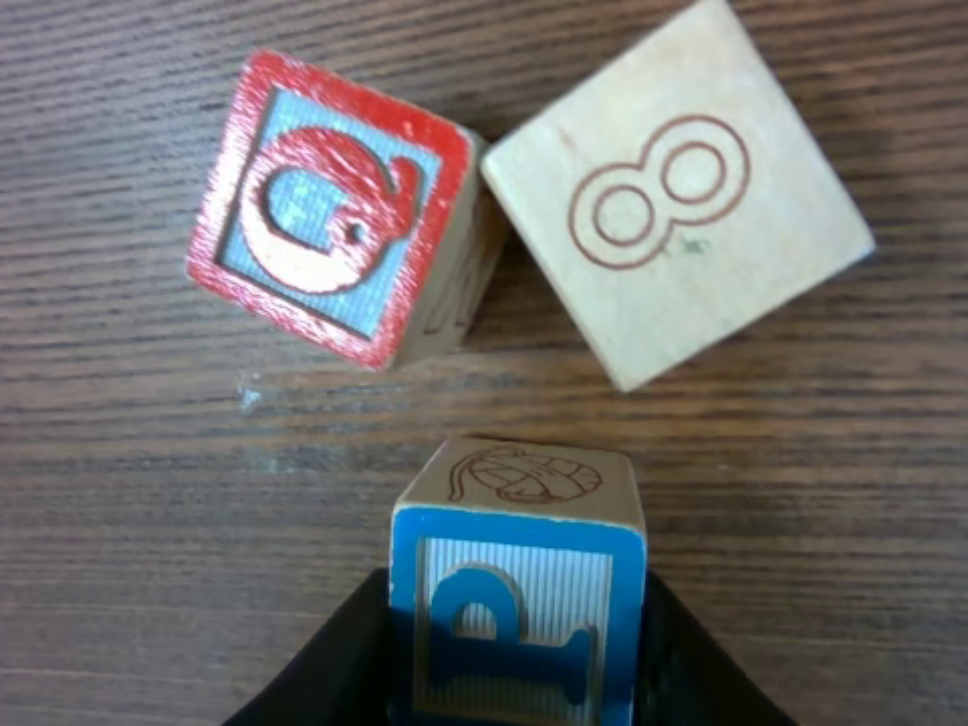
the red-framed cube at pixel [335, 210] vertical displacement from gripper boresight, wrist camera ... Up by 6 centimetres
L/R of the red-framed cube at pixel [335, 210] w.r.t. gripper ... Left
